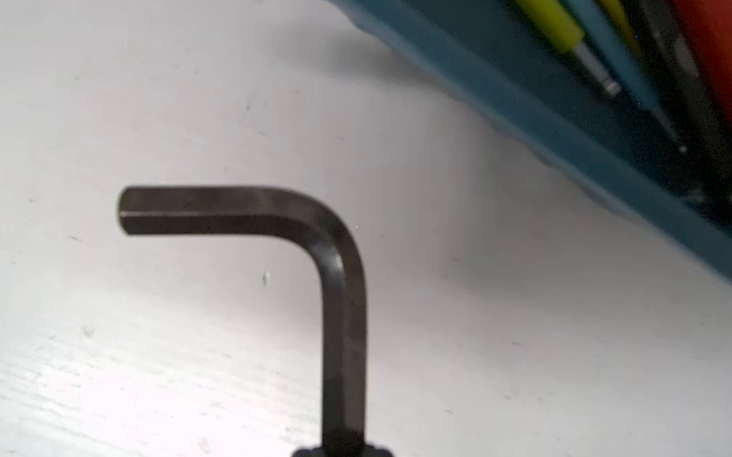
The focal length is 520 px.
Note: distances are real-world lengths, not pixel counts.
A straight line from point (329, 98) to point (612, 61) would be 3.2 inches long.
Point (612, 61) lies at roughly 6.0 inches from the camera.
Measured point to point, point (709, 357) and point (75, 84) are 8.1 inches apart.
In terms of distance to the camera, between point (709, 357) and point (709, 19) the larger belongs to point (709, 357).
The range from the camera to point (329, 98) is 6.0 inches.
